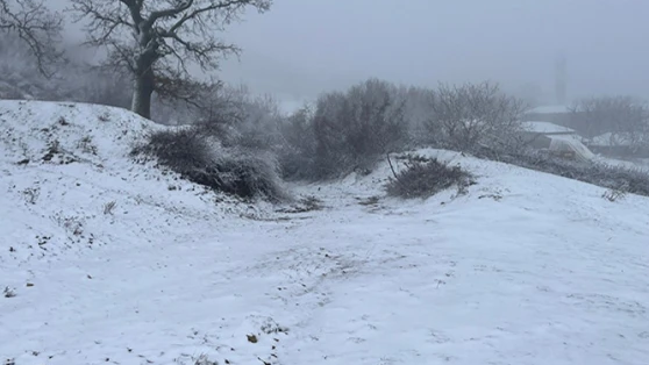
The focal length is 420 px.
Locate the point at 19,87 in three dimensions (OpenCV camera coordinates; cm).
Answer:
(-3099, -966, 4306)

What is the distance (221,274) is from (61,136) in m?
11.4

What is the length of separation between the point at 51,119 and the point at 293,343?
15408mm

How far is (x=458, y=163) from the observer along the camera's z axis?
20.3 m

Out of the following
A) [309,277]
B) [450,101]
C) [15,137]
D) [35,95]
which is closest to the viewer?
[309,277]

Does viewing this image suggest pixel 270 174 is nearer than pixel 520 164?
Yes

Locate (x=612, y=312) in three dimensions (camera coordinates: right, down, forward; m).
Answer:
(3.65, 1.64, 5.19)

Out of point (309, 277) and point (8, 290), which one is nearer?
point (8, 290)

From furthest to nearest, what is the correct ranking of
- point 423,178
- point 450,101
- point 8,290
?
point 450,101 > point 423,178 > point 8,290

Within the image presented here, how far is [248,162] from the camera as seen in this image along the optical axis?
16558 millimetres

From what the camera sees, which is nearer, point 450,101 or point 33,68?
point 450,101

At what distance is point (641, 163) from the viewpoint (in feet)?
169

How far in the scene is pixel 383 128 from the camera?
26759mm

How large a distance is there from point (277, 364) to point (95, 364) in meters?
1.77

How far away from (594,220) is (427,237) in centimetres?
556

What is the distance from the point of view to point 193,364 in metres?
4.29

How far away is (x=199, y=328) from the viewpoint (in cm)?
509

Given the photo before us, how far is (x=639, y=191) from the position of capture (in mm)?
20992

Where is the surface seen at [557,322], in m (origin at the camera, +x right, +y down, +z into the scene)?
(2.78, 1.66, 4.90)

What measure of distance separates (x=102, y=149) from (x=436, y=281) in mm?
13481

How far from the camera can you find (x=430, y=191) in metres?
17.0

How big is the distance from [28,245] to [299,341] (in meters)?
5.64

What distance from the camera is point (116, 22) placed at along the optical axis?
65.4 ft
